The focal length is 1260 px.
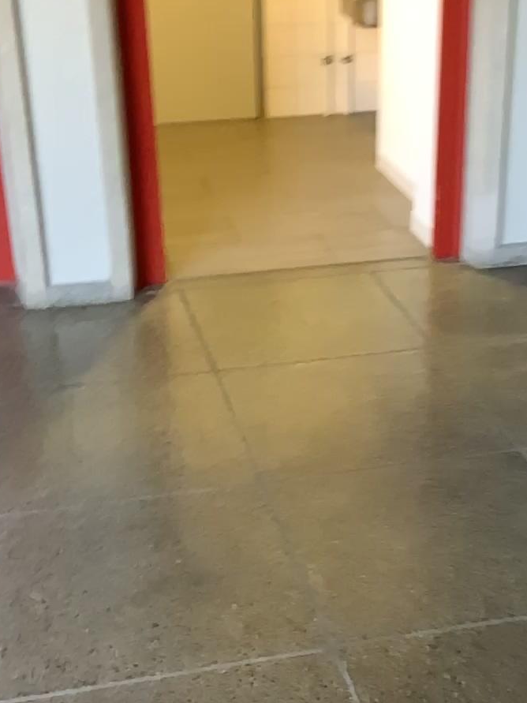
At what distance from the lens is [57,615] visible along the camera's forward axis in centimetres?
257

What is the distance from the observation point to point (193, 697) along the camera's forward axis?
7.62 ft

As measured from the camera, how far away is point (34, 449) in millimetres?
3248

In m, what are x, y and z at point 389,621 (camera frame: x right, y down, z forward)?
(0.25, 0.55, 2.52)

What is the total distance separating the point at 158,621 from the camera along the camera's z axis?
8.36ft

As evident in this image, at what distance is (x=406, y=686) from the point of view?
7.63 feet

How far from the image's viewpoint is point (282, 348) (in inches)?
150

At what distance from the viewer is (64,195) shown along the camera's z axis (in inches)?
161

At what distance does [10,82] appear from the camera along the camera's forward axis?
401 cm

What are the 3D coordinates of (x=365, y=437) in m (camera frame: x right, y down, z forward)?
(0.27, 0.22, 3.26)

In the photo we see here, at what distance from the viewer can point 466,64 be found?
13.9ft

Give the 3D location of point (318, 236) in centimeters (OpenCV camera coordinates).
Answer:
(21, -43, 476)
